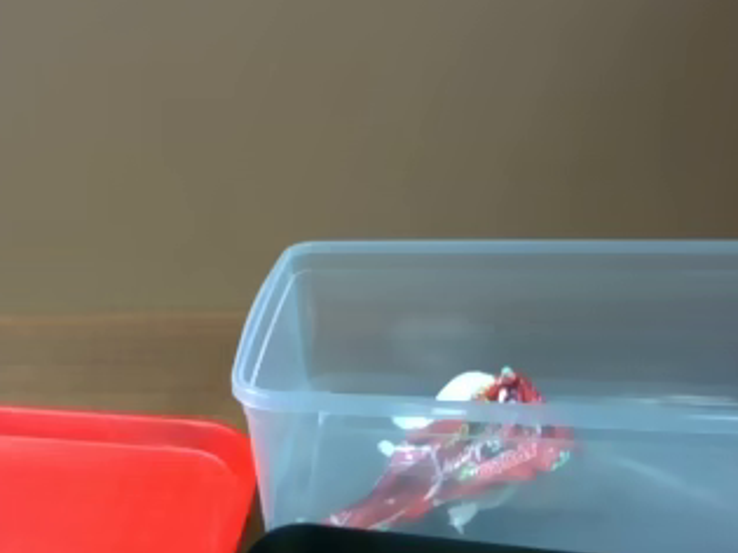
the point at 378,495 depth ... 0.308 m
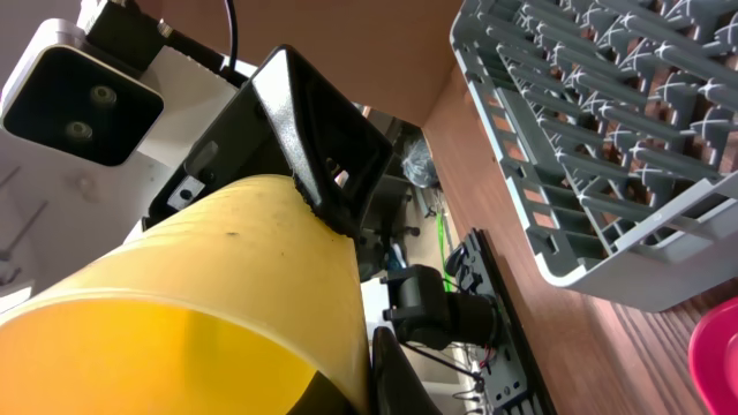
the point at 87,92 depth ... 0.141 m
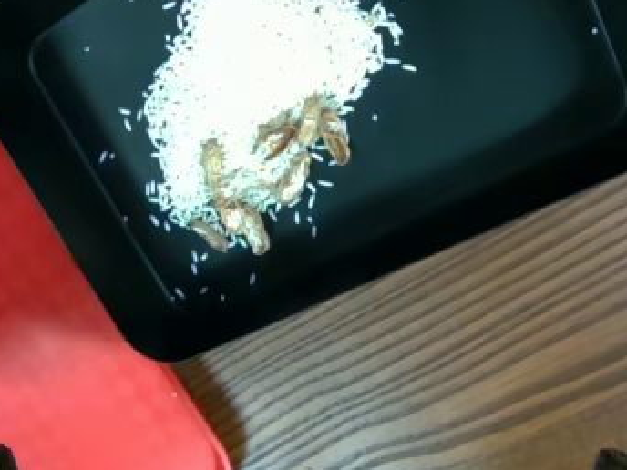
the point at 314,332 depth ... 0.324 m
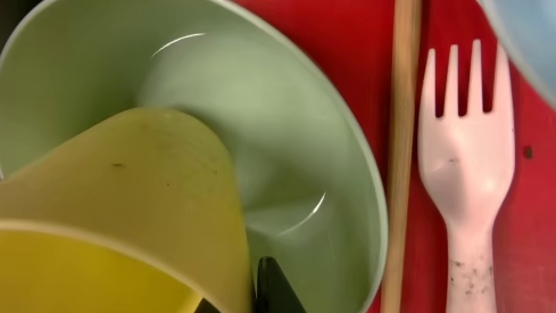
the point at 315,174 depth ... 0.132 m
